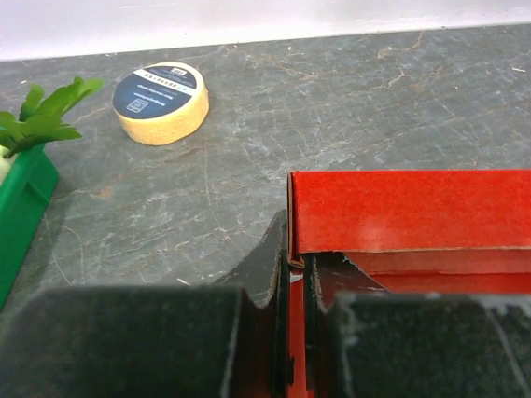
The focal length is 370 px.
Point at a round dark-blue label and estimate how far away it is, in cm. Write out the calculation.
Location: (156, 90)
Endpoints: (113, 99), (195, 84)
Apparent size = sqrt((195 - 113)^2 + (99 - 84)^2) = 83 px
True size: about 9.2 cm
Distance = focal length * true size / apparent size = 370 * 9.2 / 83 = 41.0 cm
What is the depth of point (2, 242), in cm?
29.2
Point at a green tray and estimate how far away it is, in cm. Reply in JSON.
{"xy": [28, 187], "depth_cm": 32.5}
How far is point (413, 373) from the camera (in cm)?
2.9
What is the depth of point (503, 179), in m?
0.10
